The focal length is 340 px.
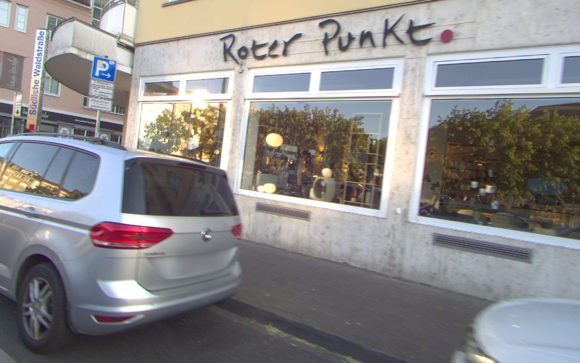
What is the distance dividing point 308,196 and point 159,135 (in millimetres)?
4947

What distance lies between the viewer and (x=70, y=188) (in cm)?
271

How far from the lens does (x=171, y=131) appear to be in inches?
403

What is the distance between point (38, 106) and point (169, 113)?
27.8 ft

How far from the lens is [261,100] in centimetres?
716

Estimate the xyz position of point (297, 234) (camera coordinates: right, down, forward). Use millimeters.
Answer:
(144, 967, 6538)

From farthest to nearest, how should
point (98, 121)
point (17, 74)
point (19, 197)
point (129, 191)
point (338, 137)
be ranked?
point (98, 121) > point (17, 74) > point (338, 137) > point (19, 197) > point (129, 191)

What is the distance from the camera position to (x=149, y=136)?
31.1ft

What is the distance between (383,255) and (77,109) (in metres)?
24.7

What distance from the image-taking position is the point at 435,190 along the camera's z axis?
33.9ft

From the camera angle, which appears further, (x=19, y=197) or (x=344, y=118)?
(x=344, y=118)

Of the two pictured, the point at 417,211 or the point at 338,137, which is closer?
the point at 417,211

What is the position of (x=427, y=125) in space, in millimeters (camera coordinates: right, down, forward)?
(2199, -857, 5529)

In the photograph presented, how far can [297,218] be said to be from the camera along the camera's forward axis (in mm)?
6497

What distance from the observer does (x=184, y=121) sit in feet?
34.8

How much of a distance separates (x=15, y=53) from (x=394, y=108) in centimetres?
2518

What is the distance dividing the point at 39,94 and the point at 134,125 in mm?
8649

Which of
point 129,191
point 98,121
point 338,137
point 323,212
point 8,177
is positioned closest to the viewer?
point 129,191

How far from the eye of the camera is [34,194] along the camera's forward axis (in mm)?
2829

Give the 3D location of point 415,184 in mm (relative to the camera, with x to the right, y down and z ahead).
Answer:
(2023, 46, 5569)

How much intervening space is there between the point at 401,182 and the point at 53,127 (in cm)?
2498

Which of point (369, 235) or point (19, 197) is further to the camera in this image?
point (369, 235)

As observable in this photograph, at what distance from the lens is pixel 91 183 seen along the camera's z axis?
2.63 metres
